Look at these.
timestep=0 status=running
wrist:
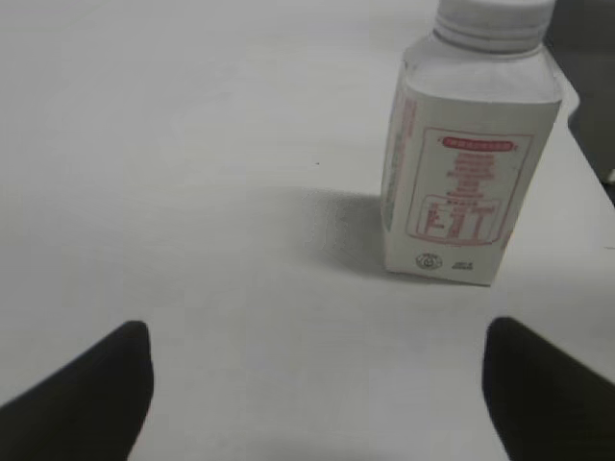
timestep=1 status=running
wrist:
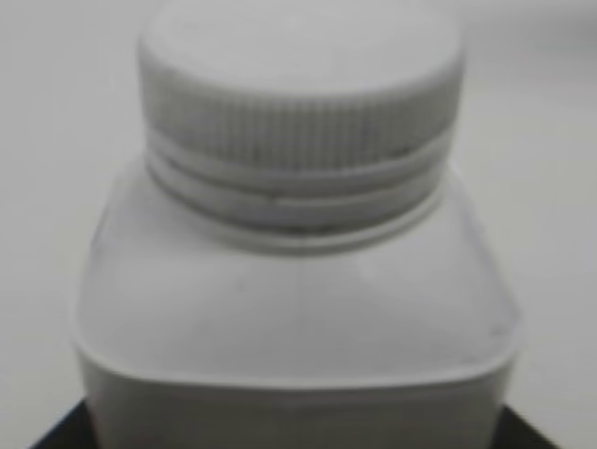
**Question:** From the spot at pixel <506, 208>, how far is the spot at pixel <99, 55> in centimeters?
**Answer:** 26.2 cm.

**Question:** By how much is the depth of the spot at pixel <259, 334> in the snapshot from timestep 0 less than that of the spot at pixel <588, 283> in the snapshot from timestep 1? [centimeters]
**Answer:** 4.6 cm.

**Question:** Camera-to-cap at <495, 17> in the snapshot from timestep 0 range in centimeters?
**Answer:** 15.0 cm.

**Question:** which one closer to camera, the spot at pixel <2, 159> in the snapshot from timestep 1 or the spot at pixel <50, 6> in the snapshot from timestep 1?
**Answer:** The spot at pixel <2, 159> in the snapshot from timestep 1.

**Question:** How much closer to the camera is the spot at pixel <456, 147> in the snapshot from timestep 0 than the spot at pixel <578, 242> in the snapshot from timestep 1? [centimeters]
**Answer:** 8.0 cm.

